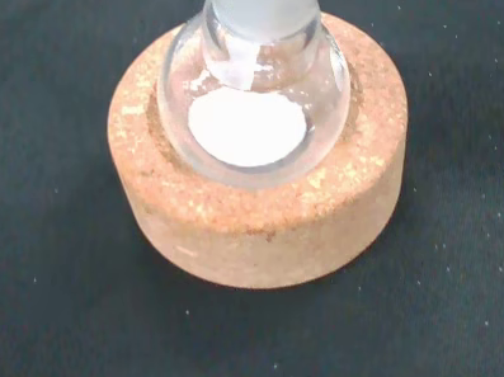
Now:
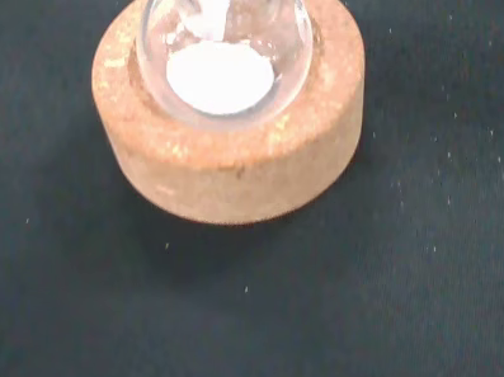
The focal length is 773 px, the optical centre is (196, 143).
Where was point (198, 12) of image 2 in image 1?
[226, 58]
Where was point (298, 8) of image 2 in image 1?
[335, 53]
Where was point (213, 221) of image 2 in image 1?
[239, 285]
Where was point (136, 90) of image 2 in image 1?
[156, 140]
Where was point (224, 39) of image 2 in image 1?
[252, 89]
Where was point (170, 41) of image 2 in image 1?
[194, 88]
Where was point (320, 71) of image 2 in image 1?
[358, 122]
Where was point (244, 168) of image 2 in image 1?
[275, 231]
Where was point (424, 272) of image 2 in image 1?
[475, 349]
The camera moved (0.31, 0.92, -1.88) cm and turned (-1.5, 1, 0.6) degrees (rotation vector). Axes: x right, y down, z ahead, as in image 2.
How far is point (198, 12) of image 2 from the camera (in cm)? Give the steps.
In image 1: (226, 58)
Lens distortion: small
Without the rotation = (226, 58) rotated by (1.5, -1, -0.6) degrees = (212, 37)
Shift in y = 37 − 12 = 25 px
Pixels from centre = 37 − 143 = -106 px
Depth = (focal length × move down − pixels from centre × move ahead) ÷ shift = (773 × 0.92 − (-106) × (-1.88)) ÷ 25 = (711.16 − 199.28) ÷ 25 = 511.88 ÷ 25 = 20.5 cm
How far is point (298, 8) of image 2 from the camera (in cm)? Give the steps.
In image 1: (335, 53)
Lens distortion: small
Without the rotation = (335, 53) rotated by (1.5, -1, -0.6) degrees = (321, 31)
Shift in x = 321 − 298 = 23 px
Pixels from centre = 321 − 196 = 125 px
Depth = (focal length × move right − pixels from centre × move ahead) ÷ shift = (773 × 0.31 − 125 × (-1.88)) ÷ 23 = (239.63 − (-235)) ÷ 23 = 474.63 ÷ 23 = 20.6 cm
